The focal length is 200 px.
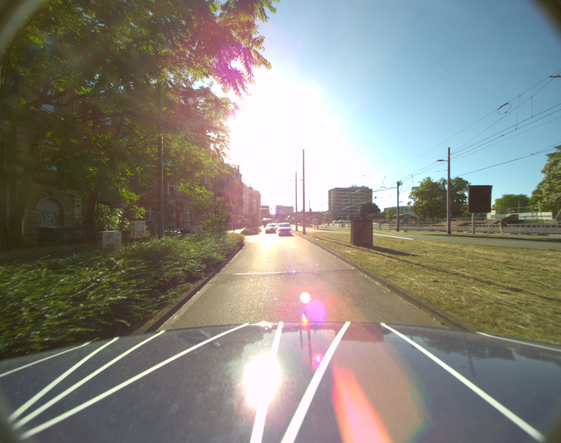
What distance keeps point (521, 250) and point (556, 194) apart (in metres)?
43.0

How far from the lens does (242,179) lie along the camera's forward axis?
76.5m

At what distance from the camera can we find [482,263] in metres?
7.77

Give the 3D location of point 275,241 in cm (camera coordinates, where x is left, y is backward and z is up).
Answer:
(53, -1684, -153)

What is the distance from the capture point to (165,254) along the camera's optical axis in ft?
18.4

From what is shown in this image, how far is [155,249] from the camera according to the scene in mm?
5133

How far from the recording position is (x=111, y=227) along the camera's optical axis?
1144cm

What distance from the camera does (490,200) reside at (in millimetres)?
21973

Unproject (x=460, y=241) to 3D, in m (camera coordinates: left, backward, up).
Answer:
(-15.54, -17.08, -1.57)

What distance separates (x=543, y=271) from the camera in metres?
6.57

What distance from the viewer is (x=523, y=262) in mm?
7975

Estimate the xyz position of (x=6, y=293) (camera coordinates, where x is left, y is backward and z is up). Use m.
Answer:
(3.18, -2.28, -0.81)

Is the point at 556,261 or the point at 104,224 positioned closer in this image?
the point at 556,261

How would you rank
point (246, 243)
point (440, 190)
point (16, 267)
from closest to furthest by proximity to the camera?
1. point (16, 267)
2. point (246, 243)
3. point (440, 190)

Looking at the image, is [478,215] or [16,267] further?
[478,215]

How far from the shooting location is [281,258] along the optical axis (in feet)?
29.2

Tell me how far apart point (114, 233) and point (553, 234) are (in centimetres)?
3671

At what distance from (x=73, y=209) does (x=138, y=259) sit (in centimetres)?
1582

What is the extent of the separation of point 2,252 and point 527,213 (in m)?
50.4

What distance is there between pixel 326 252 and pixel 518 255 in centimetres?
949

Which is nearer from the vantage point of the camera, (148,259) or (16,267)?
(148,259)

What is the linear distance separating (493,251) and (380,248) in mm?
6148

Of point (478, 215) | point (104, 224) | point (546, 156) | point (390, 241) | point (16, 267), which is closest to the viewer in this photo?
point (16, 267)
